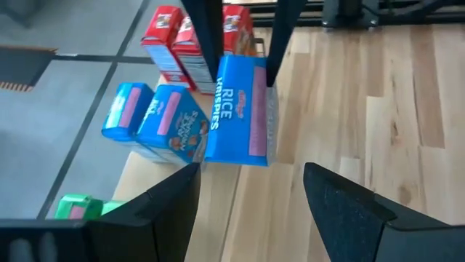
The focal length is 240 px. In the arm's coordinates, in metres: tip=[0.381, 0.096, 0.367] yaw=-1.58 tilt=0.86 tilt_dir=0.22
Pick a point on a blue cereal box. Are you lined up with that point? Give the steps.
Blue cereal box: pixel (241, 144)
Spot straight below the gripper: (292, 234)
Offset right in the image ≈ -0.011 m
Offset up in the image ≈ 0.026 m
Image right, in the arm's axes = (cos(yaw), sin(yaw)) = (cos(-1.58), sin(-1.58)) = (-0.009, -1.000)
Image up, in the arm's axes = (-sin(yaw), cos(yaw)) = (1.000, -0.009)
Move = offset right · image right + offset up · image up = -0.011 · (-0.009, -1.000) + 0.026 · (1.000, -0.009) = (0.026, 0.011) m
Goal = tip + move = (0.381, 0.096) + (0.026, 0.011) = (0.407, 0.107) m
Distance to move = √(0.026² + 0.011²) = 0.028 m
Lined up (within 0.02 m)? 0.028 ≥ 0.02, so no
